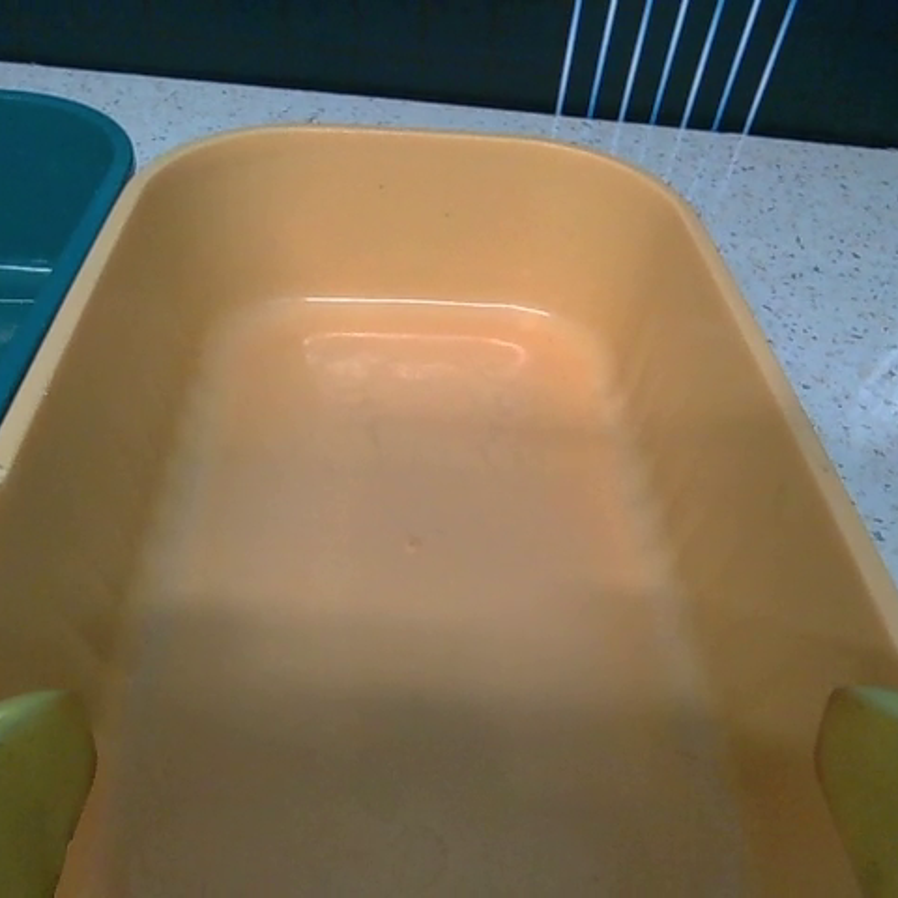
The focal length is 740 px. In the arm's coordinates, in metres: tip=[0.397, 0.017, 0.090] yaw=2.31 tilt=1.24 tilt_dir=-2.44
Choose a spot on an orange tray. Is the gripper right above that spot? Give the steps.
Orange tray: at (403, 141)
Where the gripper would land: (419, 890)
Gap right in the picture ≈ -0.013 m
Gap up in the picture ≈ 0.198 m
Picture right, in the arm's axes = (cos(yaw), sin(yaw)) = (cos(2.31), sin(2.31)) = (-0.674, 0.739)
Picture up, in the arm's axes = (-sin(yaw), cos(yaw)) = (-0.739, -0.674)
Move = gap right × picture right + gap up × picture up = -0.013 × (-0.674, 0.739) + 0.198 × (-0.739, -0.674) = (-0.138, -0.143) m
New position = tip + move = (0.397, 0.017) + (-0.138, -0.143) = (0.259, -0.126) m
Length of the move = √((-0.138)² + (-0.143)²) = 0.199 m
Lined up (within 0.02 m)? 0.199 ≥ 0.02, so no
